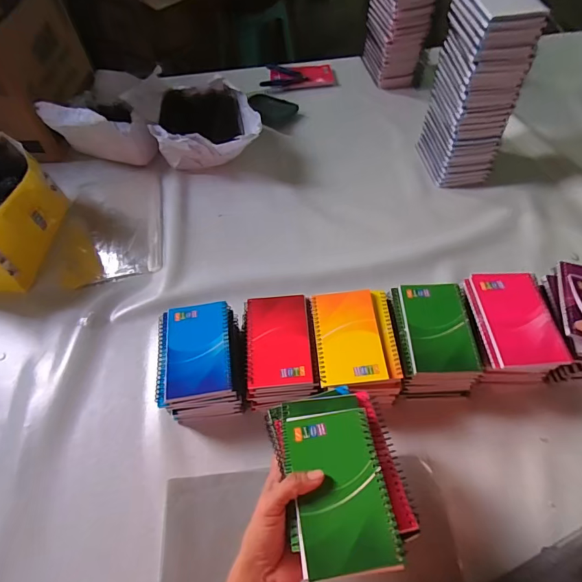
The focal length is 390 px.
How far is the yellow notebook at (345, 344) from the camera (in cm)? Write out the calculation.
Opposite edges: (343, 292), (355, 384)
Physical size ~ 12.1 cm
Size in pixels = sqrt((355 - 343)**2 + (384 - 292)**2) = 93 px
Distance = focal length * physical size / size in pixels = 390 * 12.1 / 93 = 50.7 cm
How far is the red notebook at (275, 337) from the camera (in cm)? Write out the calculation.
Opposite edges: (279, 296), (279, 387)
Physical size ~ 12.0 cm
Size in pixels = 387 - 296 = 91 px
Distance = focal length * physical size / size in pixels = 390 * 12.0 / 91 = 51.4 cm
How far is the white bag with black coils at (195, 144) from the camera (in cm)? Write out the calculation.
Opposite edges: (162, 156), (247, 97)
Physical size ~ 21.8 cm
Size in pixels = sqrt((247 - 162)**2 + (156 - 97)**2) = 103 px
Distance = focal length * physical size / size in pixels = 390 * 21.8 / 103 = 82.5 cm
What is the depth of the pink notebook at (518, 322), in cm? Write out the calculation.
Opposite edges: (501, 273), (535, 371)
Physical size ~ 13.5 cm
Size in pixels = sqrt((535 - 501)**2 + (371 - 273)**2) = 104 px
Distance = focal length * physical size / size in pixels = 390 * 13.5 / 104 = 50.6 cm
